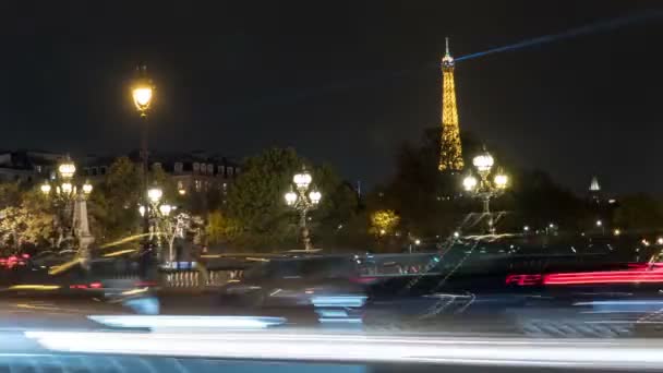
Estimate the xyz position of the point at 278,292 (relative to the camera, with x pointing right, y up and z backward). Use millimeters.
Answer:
(-1088, -2186, -20281)

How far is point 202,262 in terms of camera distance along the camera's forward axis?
34.0 meters

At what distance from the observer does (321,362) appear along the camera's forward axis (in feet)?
28.8

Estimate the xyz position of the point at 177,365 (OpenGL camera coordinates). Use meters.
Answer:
(-1.42, -1.65, -9.06)

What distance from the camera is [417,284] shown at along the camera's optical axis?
15688 mm

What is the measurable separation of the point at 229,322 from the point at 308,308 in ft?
24.4

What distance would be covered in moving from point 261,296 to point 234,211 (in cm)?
4606

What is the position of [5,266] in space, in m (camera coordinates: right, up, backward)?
(-11.30, -2.78, -34.25)

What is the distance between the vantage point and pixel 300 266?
2019cm

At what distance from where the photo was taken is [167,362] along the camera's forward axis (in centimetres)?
911

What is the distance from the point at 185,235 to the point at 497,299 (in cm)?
5781

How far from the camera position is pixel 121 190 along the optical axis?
3066 inches

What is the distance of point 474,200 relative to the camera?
5509 cm

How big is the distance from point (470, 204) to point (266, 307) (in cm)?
3853

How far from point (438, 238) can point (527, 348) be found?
42.9 meters

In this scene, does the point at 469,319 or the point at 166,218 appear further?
the point at 166,218

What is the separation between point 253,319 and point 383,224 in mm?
48528

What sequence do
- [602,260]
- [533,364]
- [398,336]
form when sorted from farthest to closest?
1. [602,260]
2. [398,336]
3. [533,364]

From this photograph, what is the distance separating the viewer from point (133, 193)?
77.9 metres

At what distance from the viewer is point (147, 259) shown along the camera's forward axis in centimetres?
2394

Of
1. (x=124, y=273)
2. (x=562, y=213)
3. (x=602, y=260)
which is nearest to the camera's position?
(x=602, y=260)

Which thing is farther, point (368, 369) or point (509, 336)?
point (509, 336)

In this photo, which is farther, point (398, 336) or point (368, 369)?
point (398, 336)
